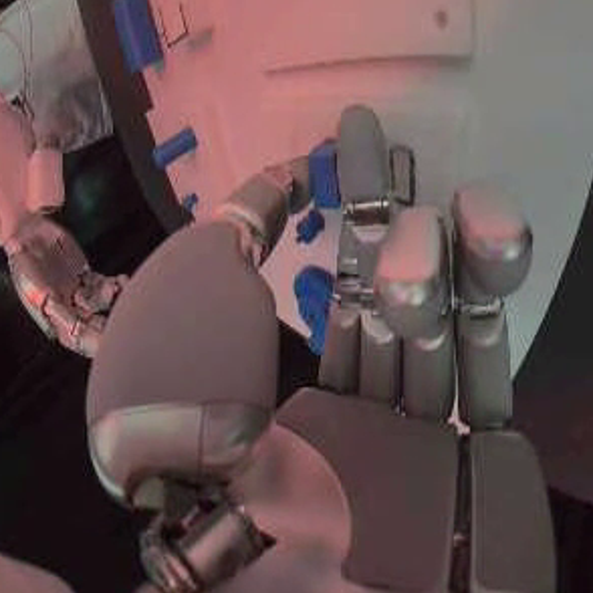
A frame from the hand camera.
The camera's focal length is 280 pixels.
the spot at pixel (x=202, y=152) depth (from camera): 8.5in
the spot at pixel (x=247, y=134) vs the spot at pixel (x=515, y=327) farther: the spot at pixel (x=247, y=134)
direct distance the spot at pixel (x=249, y=63)–the spot at pixel (x=202, y=152): 4.0in
depth to the spot at pixel (x=196, y=172): 9.7in
deeper of the spot at pixel (x=249, y=63) and the spot at pixel (x=111, y=71): the spot at pixel (x=111, y=71)
straight-line distance the spot at pixel (x=515, y=327) to the spot at pixel (x=111, y=71): 23.0in
